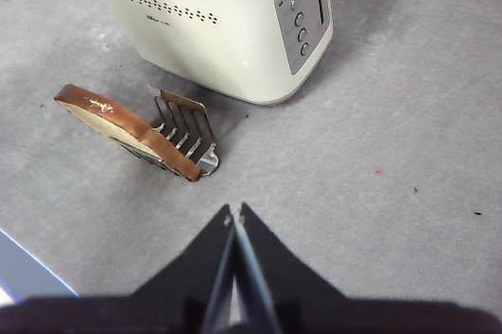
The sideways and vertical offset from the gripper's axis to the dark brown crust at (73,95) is 0.139 metres to the left and 0.030 metres down.
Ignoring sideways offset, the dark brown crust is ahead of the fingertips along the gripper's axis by 0.247 metres.
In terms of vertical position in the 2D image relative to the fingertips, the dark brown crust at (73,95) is further up.
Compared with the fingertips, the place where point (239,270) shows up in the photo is lower.
